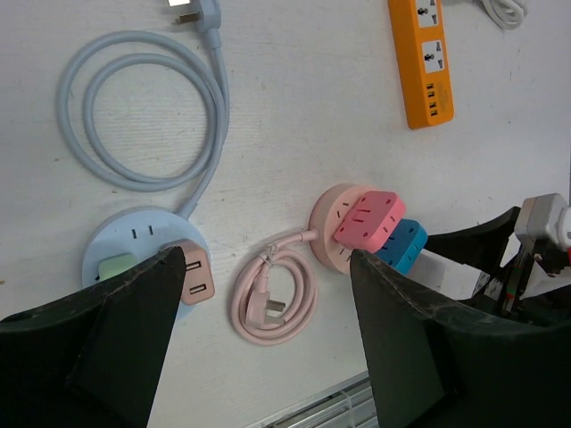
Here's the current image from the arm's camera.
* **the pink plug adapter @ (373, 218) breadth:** 6.9 cm
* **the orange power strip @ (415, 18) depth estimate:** 38.7 cm
